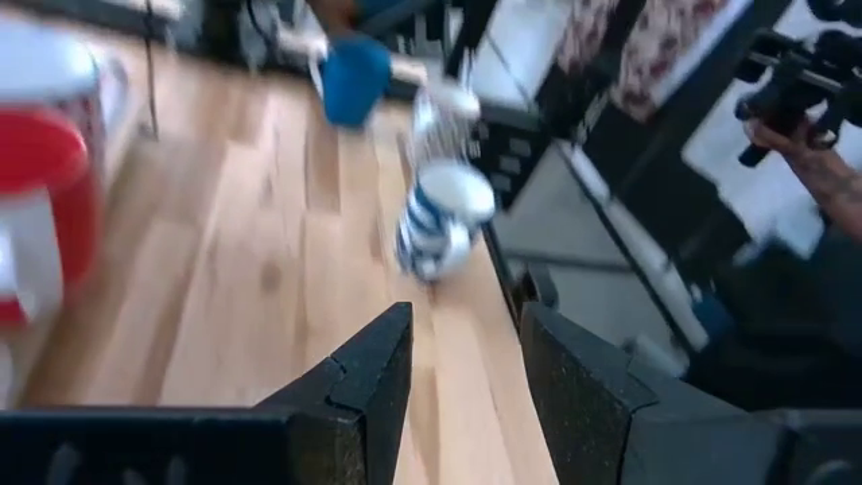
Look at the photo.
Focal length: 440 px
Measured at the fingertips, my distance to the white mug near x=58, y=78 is 32.0 centimeters.
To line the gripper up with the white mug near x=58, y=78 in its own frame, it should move 24.7 centimeters to the left and 6.2 centimeters up.
